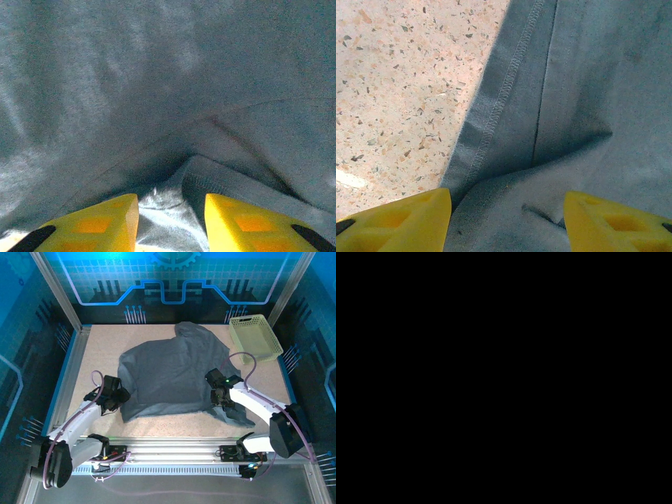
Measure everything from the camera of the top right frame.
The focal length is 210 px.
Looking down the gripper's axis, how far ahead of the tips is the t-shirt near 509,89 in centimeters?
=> about 6.8 centimetres
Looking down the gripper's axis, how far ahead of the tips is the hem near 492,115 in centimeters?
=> about 5.8 centimetres
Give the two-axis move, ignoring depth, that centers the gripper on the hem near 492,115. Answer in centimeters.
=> 1.0 centimetres left, 1.6 centimetres up
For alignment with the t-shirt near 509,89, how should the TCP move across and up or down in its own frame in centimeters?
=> 0.1 centimetres right, 3.1 centimetres up
